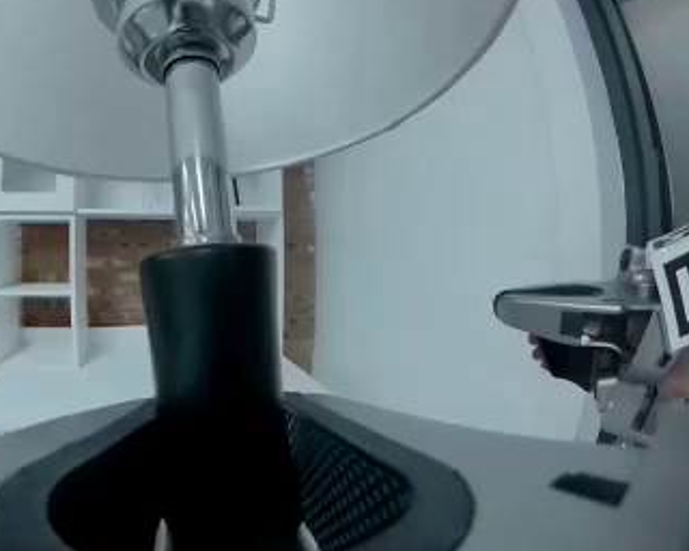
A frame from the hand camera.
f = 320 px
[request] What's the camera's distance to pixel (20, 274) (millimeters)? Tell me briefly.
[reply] Close to 803 mm.
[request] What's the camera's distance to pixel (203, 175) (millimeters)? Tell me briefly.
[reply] Close to 77 mm.
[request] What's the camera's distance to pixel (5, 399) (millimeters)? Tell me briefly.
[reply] Close to 501 mm.
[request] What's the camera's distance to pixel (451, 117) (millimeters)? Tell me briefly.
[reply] Close to 924 mm.
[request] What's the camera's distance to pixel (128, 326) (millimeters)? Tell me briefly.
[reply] Close to 1088 mm.
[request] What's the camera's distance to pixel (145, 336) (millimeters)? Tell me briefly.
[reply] Close to 1065 mm.
